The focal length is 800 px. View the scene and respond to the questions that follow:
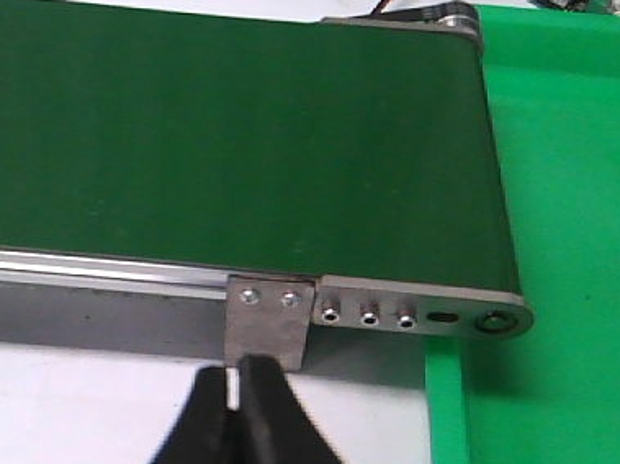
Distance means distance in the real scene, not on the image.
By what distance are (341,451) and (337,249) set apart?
0.283 ft

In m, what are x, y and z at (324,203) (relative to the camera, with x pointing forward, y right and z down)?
(0.320, 0.006, -0.011)

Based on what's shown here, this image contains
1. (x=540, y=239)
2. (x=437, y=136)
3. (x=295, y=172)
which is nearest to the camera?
(x=295, y=172)

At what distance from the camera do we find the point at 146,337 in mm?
349

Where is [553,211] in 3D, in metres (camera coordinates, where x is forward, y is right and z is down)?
(0.421, 0.121, -0.011)

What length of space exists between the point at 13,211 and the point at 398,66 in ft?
0.604

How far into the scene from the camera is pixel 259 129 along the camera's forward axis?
34.0 centimetres

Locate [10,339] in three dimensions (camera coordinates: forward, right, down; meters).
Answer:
(0.343, -0.130, 0.047)

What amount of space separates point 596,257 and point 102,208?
0.786 ft

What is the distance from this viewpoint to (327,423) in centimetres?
34.0

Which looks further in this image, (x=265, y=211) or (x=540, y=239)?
(x=540, y=239)

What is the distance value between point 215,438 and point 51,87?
0.928ft

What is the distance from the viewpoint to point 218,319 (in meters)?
0.348

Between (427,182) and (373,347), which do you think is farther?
(373,347)

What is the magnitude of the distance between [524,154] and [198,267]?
0.220 metres

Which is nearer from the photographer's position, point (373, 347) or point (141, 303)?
point (141, 303)

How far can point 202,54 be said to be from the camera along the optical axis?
363mm

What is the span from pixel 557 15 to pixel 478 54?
107mm

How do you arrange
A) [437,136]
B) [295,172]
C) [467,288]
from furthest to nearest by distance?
[437,136] > [295,172] > [467,288]

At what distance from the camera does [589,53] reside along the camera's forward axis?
474mm

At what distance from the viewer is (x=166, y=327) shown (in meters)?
0.350

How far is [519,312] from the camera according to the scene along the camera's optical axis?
30.5cm

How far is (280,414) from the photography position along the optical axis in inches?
3.78
